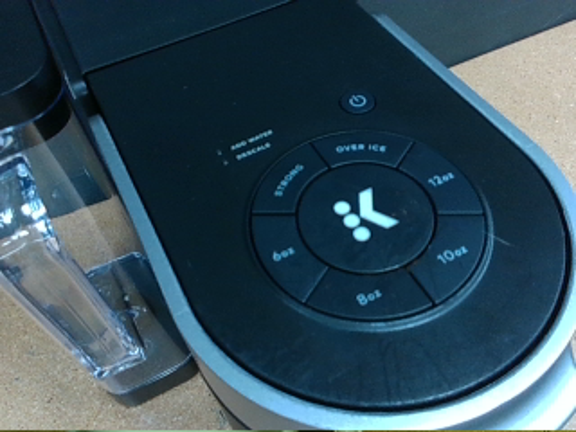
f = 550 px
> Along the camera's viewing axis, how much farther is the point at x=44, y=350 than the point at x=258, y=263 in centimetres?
31.9 cm.
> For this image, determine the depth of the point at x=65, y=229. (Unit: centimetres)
25.8 cm.
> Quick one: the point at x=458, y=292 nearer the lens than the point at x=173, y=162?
Yes.
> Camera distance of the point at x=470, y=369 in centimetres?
12.9 cm.
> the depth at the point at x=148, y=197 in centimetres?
16.5 cm.
